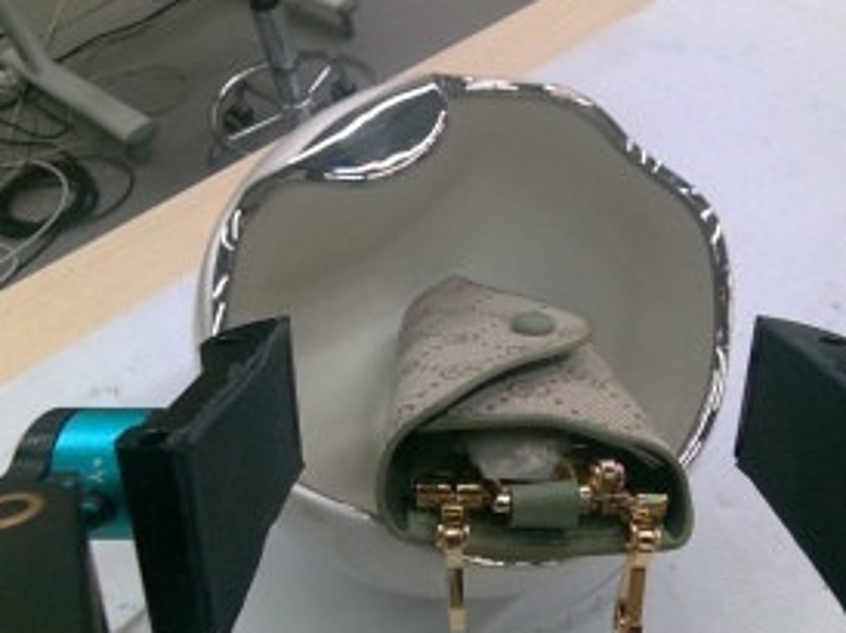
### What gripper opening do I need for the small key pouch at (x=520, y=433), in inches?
Probably around 2.1 inches.

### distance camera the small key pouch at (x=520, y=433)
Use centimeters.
It's about 13.2 centimeters away.

